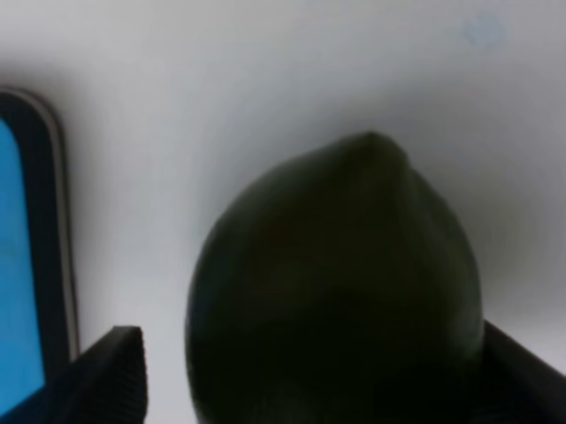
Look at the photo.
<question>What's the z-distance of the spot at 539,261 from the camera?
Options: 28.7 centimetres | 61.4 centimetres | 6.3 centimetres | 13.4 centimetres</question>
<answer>13.4 centimetres</answer>
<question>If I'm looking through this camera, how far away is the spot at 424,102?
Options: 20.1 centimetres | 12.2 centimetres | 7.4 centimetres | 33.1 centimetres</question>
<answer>12.2 centimetres</answer>
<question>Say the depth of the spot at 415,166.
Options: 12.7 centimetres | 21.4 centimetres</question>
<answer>12.7 centimetres</answer>
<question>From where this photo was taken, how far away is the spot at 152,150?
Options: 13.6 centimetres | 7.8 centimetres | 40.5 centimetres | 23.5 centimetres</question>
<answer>13.6 centimetres</answer>
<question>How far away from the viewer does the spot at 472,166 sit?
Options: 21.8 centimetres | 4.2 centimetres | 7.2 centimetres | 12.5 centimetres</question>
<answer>12.5 centimetres</answer>
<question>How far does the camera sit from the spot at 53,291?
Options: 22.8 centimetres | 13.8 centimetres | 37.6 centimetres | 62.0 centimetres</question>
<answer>13.8 centimetres</answer>
